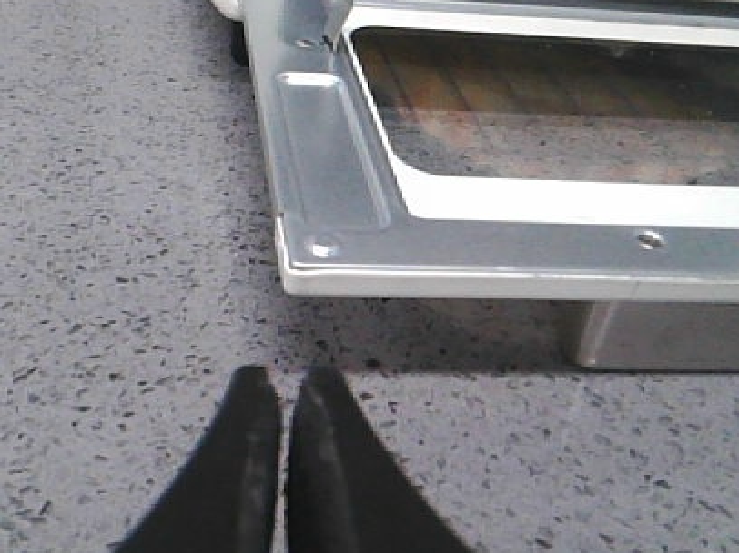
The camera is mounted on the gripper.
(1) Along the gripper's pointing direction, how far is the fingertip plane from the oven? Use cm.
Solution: The forward distance from the fingertips along the tool axis to the oven is 20.6 centimetres.
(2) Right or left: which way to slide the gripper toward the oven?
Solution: The side of the gripper that the oven is on is the right.
